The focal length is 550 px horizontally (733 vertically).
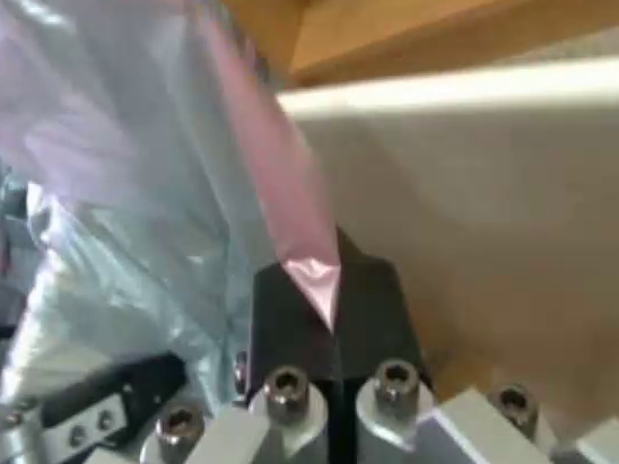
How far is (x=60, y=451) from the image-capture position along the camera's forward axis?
0.180m

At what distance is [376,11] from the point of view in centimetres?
57.2

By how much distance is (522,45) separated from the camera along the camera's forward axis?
1.727ft

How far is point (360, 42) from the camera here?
570 mm

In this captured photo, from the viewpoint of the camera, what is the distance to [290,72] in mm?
624

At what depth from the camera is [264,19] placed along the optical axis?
0.591m

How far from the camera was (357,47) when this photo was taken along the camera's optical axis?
57.3 cm

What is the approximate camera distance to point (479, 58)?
55.1cm

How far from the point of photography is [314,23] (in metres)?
0.630

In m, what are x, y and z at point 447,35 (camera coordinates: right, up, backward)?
(0.135, 0.146, -0.543)
